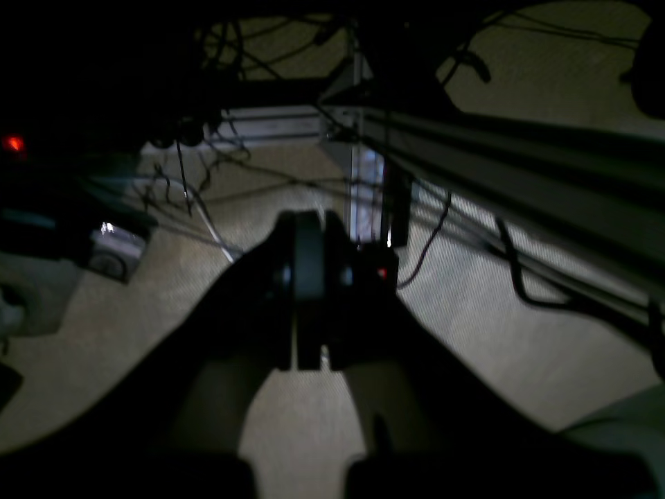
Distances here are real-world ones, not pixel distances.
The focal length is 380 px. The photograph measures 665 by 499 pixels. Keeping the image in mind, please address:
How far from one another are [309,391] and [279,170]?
0.471 metres

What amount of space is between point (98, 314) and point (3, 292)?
154 mm

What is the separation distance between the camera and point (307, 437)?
2.800 feet

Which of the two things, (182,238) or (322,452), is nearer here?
(182,238)

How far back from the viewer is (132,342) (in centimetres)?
69.5

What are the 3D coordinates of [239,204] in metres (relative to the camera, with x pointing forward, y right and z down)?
(0.622, -0.157, -0.075)

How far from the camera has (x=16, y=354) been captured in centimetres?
66.1

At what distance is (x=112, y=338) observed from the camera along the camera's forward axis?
0.684m

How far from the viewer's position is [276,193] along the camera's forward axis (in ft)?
2.053

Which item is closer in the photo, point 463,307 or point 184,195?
point 184,195

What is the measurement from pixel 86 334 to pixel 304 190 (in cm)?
48.8

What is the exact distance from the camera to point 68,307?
639 mm

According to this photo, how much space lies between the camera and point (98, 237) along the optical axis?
56.5cm

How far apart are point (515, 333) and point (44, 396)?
1.000 metres

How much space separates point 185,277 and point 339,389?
40.2 cm

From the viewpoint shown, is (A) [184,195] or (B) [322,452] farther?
(B) [322,452]

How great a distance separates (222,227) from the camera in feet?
2.075

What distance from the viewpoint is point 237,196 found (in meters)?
0.616

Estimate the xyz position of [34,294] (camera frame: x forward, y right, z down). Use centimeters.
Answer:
(62.0, -52.3, 8.0)

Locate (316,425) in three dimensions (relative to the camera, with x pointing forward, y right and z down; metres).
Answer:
(0.841, -0.036, 0.397)
